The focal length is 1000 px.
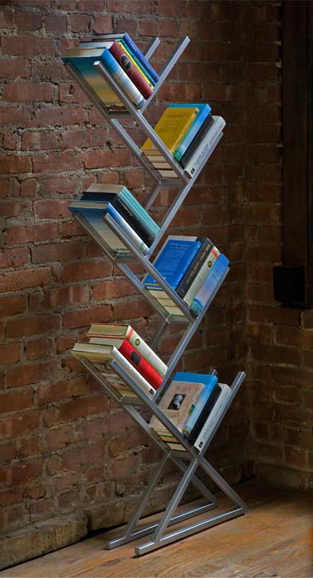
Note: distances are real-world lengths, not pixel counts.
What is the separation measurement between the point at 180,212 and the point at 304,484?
1180 millimetres

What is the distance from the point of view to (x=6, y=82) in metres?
3.05

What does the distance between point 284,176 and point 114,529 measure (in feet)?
4.83

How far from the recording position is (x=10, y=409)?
316 centimetres

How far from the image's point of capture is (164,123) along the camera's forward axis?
3246mm

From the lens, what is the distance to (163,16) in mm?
3568

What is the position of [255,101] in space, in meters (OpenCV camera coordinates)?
(0.39, -0.74, 3.91)

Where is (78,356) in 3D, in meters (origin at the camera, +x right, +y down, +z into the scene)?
(-0.25, 0.22, 3.20)

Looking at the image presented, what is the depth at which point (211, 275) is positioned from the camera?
3.33 m

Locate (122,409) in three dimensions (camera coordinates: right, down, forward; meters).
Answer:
(-0.12, 0.43, 3.54)

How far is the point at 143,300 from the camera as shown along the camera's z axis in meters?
3.60

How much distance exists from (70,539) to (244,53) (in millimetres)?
1952

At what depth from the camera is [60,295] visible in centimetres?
329

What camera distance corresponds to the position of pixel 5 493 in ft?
10.3

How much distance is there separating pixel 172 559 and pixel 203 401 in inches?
20.8

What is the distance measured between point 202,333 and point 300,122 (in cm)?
88

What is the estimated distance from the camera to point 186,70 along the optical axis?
367cm

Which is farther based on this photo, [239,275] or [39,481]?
[239,275]

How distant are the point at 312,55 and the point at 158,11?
613 mm

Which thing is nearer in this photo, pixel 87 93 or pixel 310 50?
pixel 87 93
